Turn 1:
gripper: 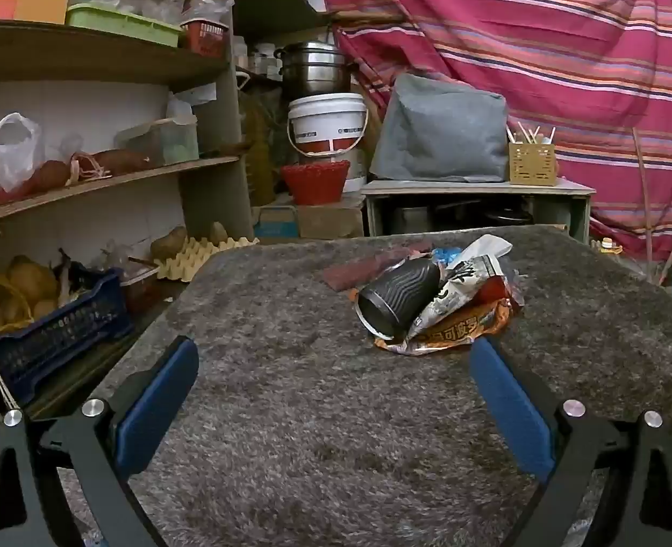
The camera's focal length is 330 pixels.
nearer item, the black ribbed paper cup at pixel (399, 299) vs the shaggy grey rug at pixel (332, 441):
The shaggy grey rug
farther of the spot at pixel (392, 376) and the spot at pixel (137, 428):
The spot at pixel (392, 376)
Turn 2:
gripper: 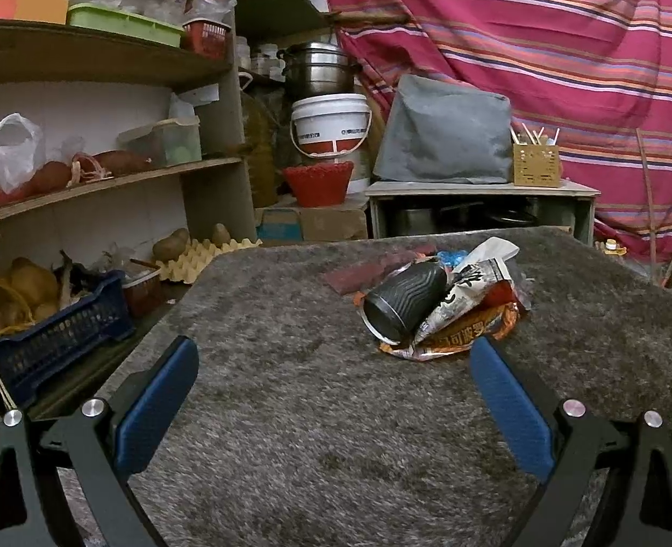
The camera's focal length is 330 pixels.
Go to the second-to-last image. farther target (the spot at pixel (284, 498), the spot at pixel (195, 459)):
The spot at pixel (195, 459)
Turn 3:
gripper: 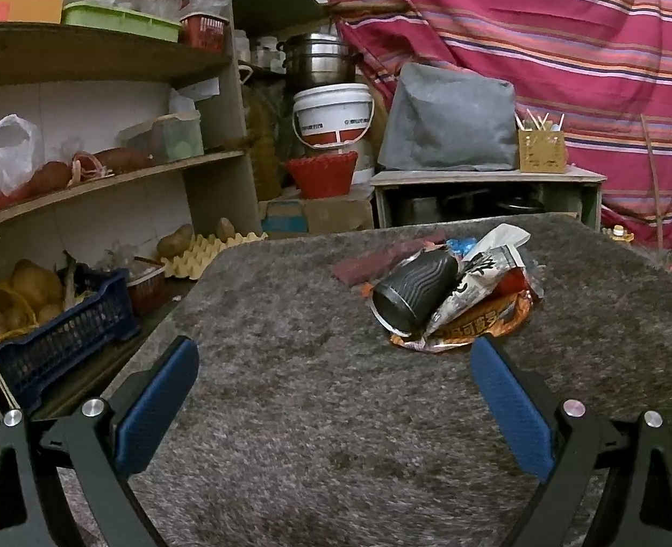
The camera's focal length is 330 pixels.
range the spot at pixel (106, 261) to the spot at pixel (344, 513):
28.1 in
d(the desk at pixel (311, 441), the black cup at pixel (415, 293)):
6.0 in
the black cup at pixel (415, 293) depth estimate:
11.2 in
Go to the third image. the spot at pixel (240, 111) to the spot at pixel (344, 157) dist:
13.7 in
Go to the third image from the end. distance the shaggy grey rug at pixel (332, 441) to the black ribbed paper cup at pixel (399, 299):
5.6 in
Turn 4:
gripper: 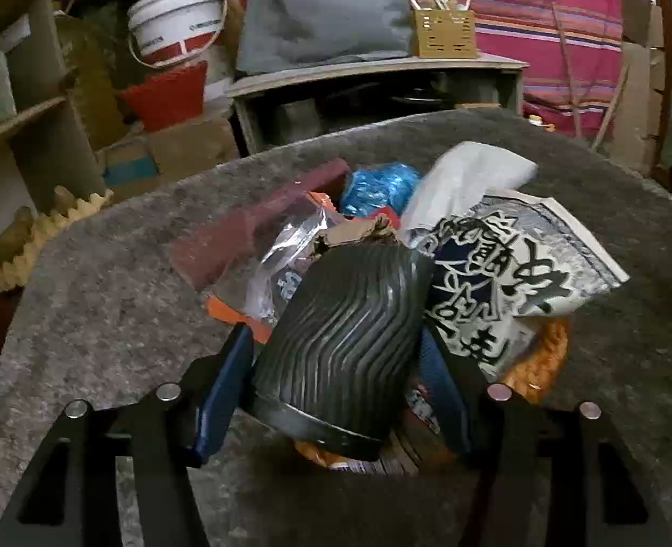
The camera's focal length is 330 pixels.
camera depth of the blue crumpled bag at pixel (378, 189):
9.4 in
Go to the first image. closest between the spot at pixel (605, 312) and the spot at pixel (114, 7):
The spot at pixel (605, 312)
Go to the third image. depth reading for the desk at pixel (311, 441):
8.7 in
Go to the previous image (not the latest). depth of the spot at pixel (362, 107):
43.2 in
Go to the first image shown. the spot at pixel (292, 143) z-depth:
47.0 in
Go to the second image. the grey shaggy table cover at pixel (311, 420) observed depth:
9.8 in
